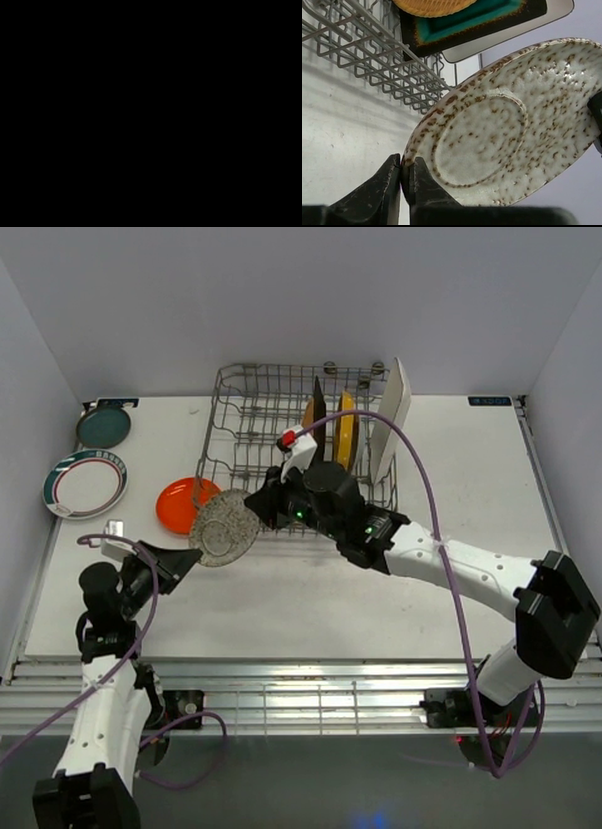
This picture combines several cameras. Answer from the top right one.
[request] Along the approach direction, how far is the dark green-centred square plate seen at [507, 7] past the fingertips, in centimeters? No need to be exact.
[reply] 28
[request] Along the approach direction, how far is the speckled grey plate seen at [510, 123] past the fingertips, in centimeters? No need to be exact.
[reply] 3
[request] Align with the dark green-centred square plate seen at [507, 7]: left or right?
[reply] right
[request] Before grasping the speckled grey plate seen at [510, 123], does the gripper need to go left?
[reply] no
